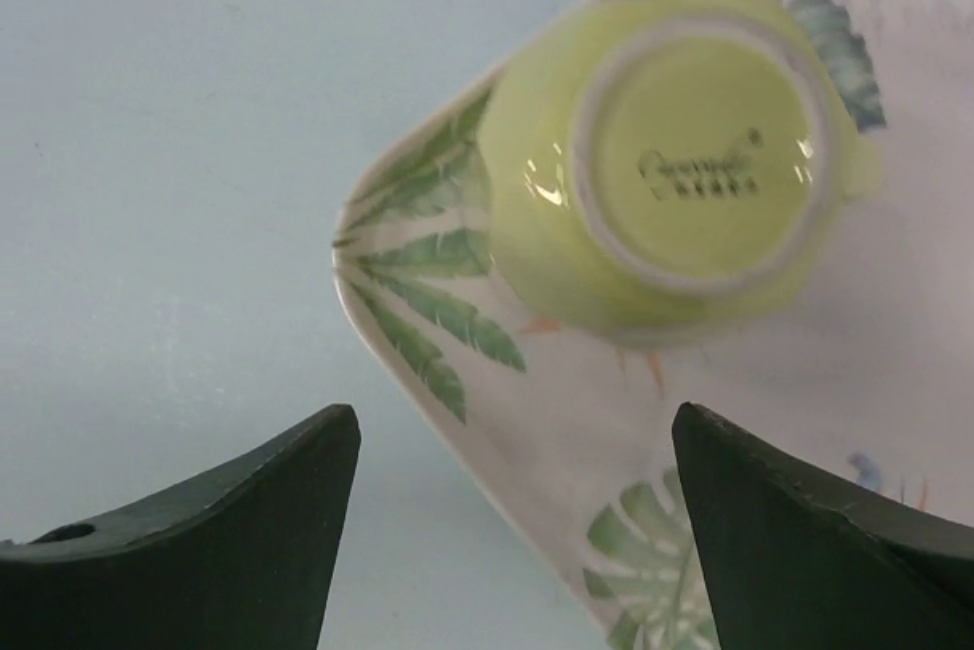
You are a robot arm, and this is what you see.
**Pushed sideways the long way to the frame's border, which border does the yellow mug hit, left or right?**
Left

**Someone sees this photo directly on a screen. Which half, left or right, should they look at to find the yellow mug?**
Right

